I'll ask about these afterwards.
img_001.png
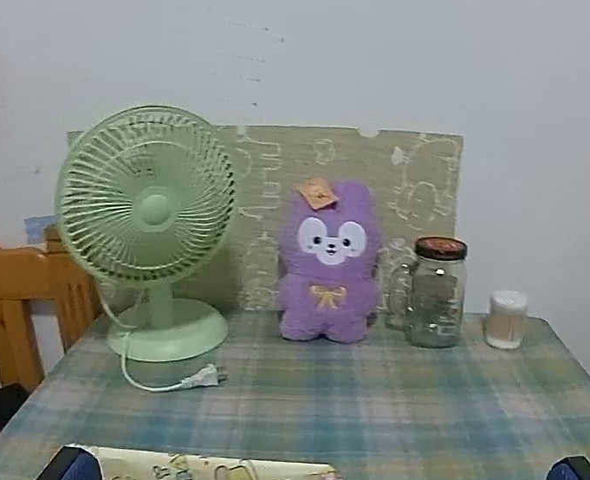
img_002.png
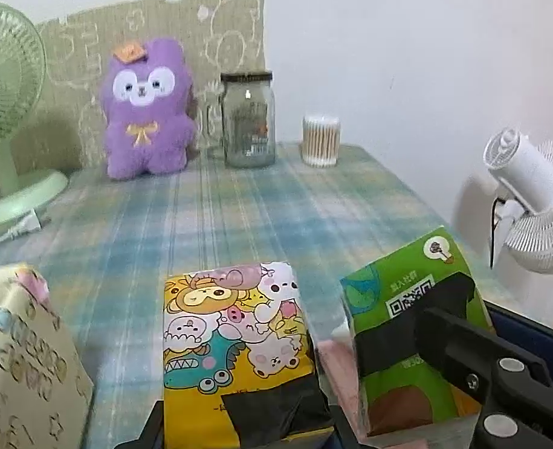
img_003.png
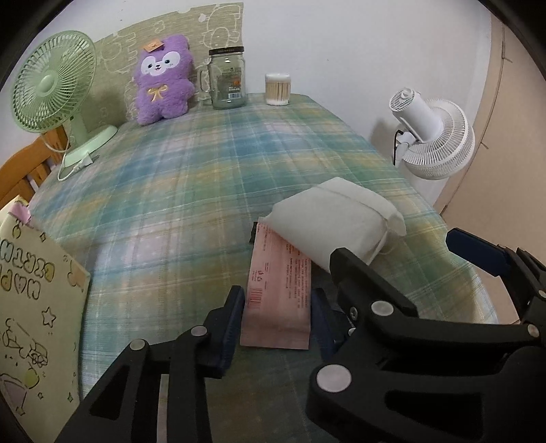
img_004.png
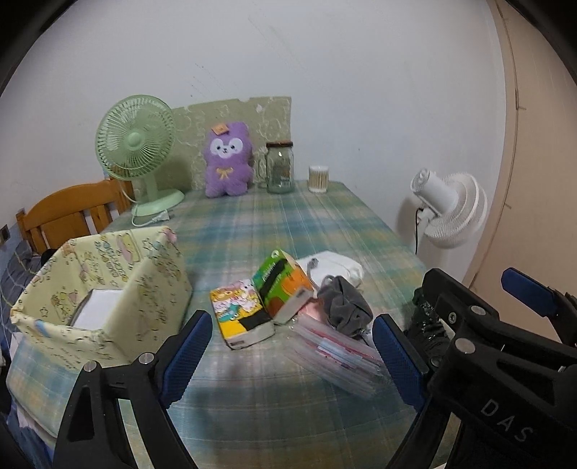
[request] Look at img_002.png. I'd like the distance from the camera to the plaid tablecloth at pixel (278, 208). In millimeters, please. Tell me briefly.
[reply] The plaid tablecloth at pixel (278, 208) sits about 419mm away.
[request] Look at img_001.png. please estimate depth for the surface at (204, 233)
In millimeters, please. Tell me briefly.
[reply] Approximately 619mm.
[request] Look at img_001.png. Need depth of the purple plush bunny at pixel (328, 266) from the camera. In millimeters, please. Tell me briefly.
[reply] Roughly 701mm from the viewpoint.
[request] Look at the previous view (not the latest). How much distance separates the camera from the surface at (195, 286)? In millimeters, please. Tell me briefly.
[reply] About 131mm from the camera.
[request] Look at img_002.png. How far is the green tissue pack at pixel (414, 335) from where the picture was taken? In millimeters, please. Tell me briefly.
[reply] It's roughly 121mm from the lens.
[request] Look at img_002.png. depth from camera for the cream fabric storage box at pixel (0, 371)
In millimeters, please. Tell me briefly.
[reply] It's 103mm away.
